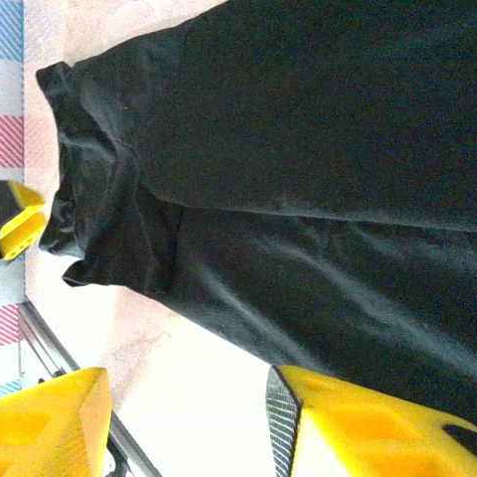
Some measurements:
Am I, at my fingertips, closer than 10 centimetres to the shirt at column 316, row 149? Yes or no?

No

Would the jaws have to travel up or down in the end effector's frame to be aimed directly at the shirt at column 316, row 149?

Up

